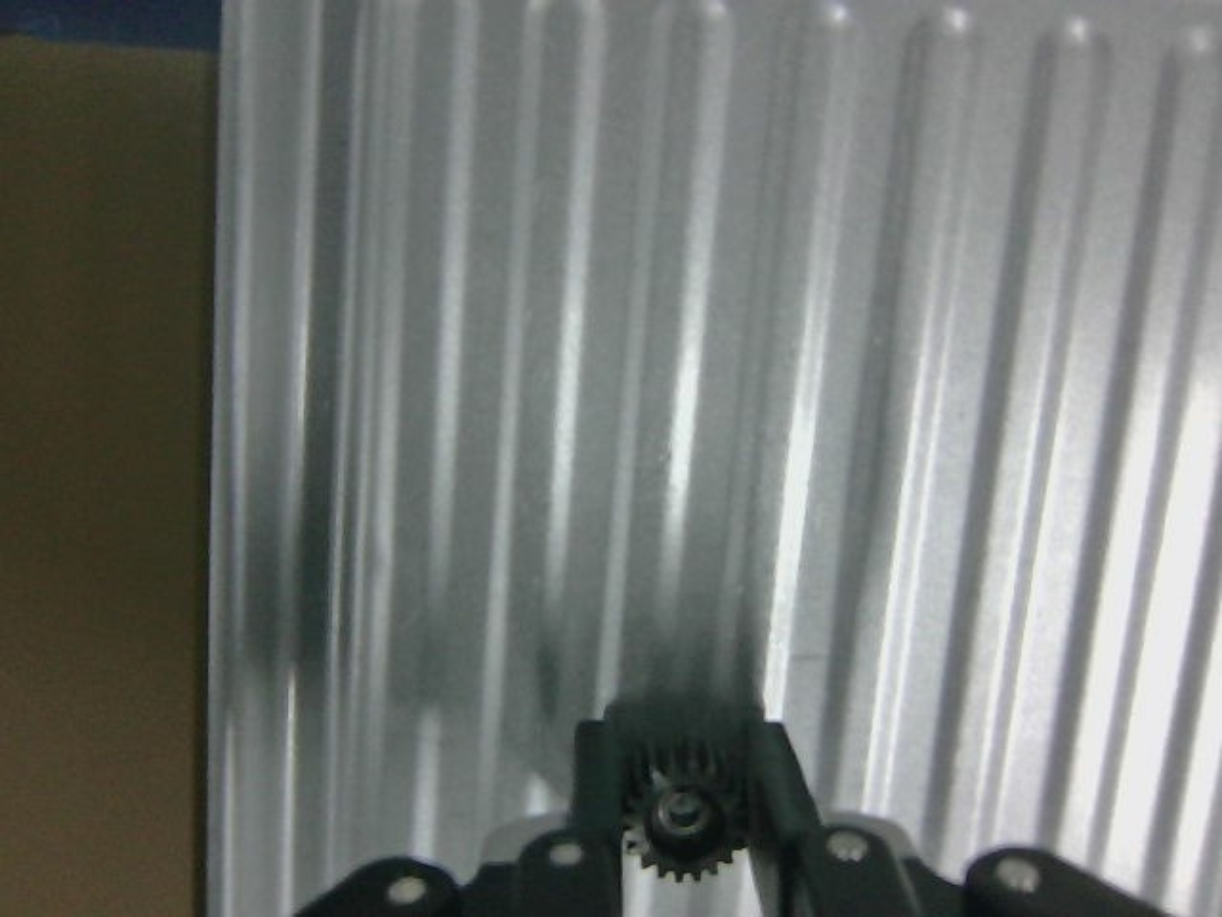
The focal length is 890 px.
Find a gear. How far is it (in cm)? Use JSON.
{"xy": [684, 807], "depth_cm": 14.6}
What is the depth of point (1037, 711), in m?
0.156
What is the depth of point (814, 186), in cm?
14.4
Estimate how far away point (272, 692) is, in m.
0.158
